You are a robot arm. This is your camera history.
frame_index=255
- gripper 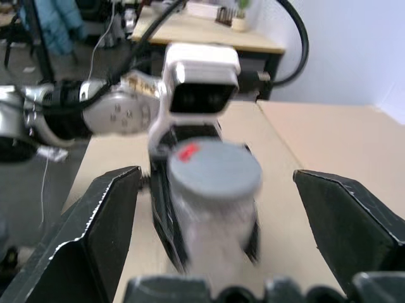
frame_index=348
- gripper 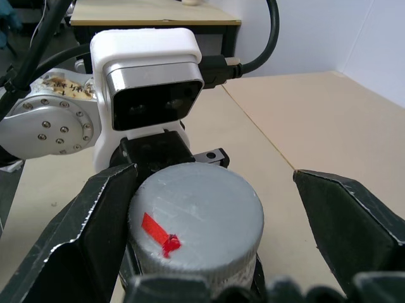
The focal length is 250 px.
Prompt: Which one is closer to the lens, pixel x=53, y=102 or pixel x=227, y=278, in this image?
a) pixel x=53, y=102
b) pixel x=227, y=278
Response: b

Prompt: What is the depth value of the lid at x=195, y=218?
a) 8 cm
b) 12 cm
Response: a

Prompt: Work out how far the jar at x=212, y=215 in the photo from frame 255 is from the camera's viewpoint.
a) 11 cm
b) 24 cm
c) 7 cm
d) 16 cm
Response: a

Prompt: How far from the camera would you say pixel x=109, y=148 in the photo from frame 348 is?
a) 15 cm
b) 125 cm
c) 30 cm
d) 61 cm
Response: a

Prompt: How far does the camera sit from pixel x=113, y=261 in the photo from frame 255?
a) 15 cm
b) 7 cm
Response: b

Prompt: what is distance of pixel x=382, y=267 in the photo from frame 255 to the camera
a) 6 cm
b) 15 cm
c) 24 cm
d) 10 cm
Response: a

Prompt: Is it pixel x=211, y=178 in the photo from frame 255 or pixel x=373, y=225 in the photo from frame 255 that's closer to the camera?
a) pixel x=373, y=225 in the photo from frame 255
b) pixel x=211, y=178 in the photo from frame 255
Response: a

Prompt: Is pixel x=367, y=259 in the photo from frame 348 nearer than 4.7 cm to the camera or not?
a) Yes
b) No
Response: b

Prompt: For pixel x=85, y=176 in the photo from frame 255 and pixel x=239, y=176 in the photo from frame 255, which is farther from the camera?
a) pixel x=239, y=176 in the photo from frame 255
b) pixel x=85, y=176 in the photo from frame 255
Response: b

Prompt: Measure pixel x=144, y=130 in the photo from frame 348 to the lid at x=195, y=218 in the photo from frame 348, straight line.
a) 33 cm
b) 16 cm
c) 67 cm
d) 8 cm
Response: d

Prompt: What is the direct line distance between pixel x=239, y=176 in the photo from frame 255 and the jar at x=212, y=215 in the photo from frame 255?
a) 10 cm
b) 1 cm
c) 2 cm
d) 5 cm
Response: c

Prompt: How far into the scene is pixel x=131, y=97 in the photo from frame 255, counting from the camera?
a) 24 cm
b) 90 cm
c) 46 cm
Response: a

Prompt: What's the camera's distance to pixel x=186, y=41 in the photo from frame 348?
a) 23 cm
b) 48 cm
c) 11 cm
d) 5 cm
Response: c

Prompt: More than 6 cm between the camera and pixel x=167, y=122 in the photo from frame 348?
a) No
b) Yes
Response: b

